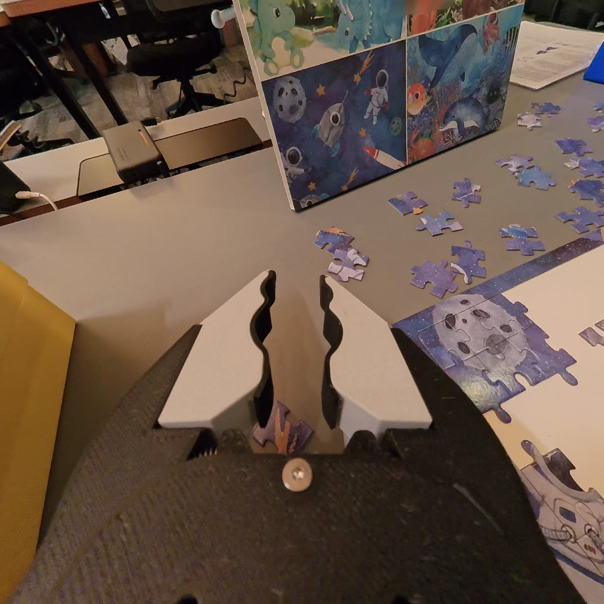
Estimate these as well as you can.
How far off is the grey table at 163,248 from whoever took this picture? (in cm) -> I'd estimate 26.3 cm.
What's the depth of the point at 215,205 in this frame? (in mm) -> Depth: 296 mm.
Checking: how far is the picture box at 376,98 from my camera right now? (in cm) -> About 25.1 cm.
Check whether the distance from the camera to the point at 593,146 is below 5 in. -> Nope.
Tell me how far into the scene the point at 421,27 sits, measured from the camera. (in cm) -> Approximately 23.7 cm.
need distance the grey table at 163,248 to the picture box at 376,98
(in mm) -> Estimated: 262 mm.
